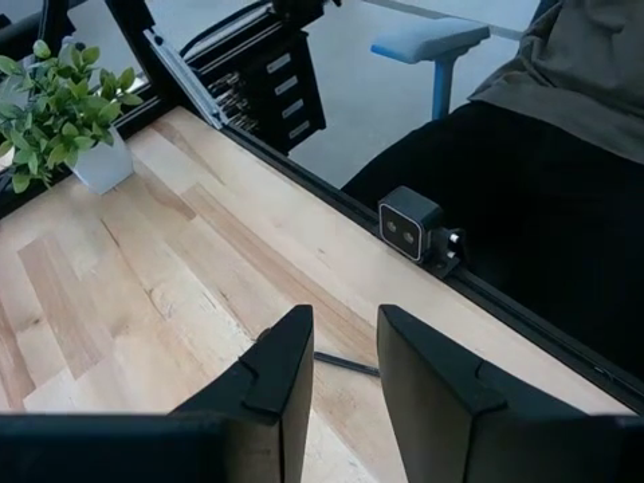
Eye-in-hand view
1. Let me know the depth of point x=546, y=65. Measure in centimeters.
62.4 centimeters.
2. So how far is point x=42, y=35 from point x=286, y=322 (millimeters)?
540 millimeters.
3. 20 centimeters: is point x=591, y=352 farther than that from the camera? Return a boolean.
True
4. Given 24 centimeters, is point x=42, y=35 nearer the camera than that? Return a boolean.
False
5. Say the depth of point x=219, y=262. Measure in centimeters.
40.9 centimeters.
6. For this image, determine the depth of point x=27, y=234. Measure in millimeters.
498 millimeters.
